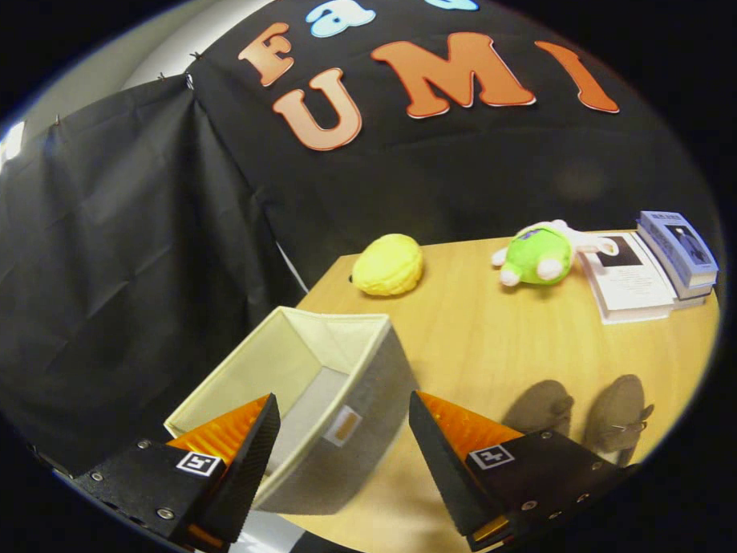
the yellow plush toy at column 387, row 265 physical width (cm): 15
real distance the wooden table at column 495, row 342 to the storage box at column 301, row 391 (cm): 32
